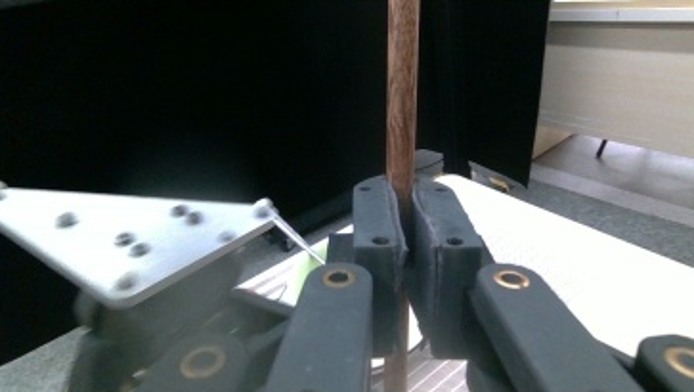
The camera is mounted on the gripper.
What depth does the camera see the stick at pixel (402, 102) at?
3.6in.
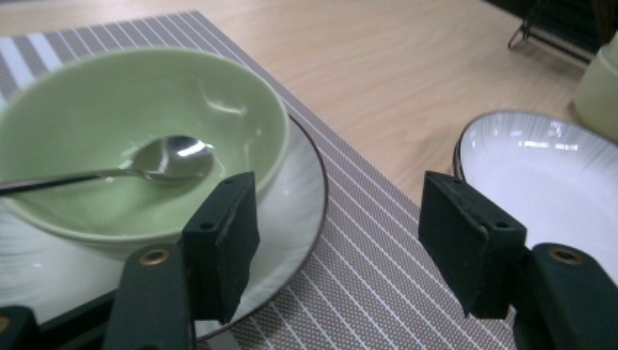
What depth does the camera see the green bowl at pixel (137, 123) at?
7.4in.
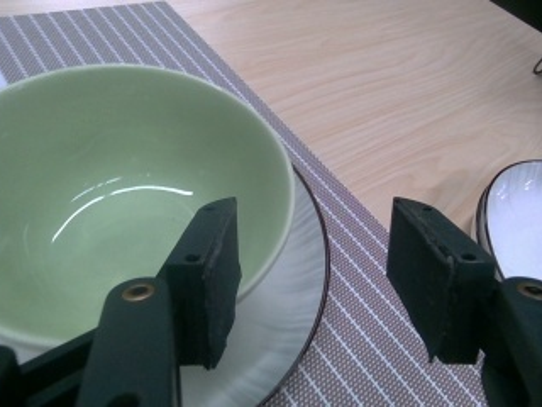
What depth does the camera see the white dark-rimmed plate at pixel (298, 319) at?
6.3in.
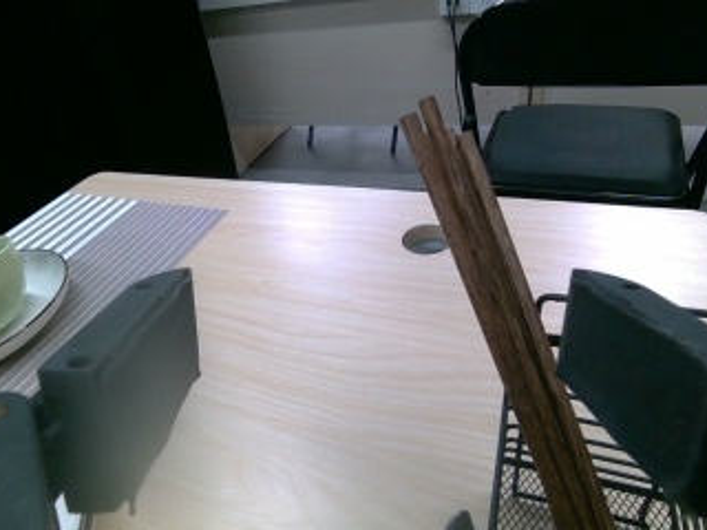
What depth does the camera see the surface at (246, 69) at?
69.3in.
